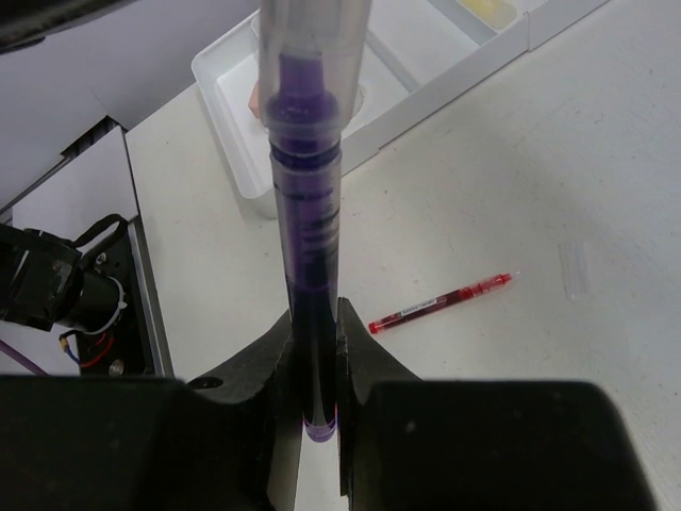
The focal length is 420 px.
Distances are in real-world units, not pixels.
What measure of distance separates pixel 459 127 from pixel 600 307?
0.651 feet

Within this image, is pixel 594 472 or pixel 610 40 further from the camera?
pixel 610 40

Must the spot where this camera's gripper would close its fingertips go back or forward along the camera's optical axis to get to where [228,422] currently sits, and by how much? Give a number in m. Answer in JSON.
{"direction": "back", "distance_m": 0.104}

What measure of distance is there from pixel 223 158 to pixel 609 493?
51.4 centimetres

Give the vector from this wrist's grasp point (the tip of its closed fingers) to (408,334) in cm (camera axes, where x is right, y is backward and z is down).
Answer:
(6.0, -18.1, 4.1)

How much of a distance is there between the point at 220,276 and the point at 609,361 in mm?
343

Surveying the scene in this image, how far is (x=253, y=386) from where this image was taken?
72 mm

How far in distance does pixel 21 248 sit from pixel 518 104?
45.0 cm

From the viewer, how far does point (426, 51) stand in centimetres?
43.2

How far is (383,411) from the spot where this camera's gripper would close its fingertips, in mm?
114

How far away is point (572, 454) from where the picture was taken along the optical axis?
31 mm

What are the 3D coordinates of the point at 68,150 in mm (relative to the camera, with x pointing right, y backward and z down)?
(-420, -637, -172)

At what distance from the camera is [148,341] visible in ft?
1.385

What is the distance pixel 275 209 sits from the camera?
417 millimetres

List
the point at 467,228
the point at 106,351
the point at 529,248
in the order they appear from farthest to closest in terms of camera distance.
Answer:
the point at 106,351 → the point at 467,228 → the point at 529,248

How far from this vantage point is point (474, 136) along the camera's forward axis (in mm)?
376

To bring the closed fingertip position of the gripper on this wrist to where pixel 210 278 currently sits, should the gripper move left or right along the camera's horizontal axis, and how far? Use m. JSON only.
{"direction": "left", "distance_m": 0.130}

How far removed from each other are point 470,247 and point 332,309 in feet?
0.904

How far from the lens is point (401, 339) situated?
1.087ft

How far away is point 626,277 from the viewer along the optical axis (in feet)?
0.940

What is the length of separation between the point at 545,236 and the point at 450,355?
116 millimetres

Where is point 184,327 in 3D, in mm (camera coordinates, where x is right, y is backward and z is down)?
(-158, -421, 66)

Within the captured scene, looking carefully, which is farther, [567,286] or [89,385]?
[567,286]

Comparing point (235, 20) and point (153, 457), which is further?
point (235, 20)

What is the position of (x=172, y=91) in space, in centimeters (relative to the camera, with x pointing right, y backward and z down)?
(-25.5, -62.8, -25.9)

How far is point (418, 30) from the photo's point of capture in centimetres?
44.8

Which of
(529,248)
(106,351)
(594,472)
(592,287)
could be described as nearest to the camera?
(594,472)
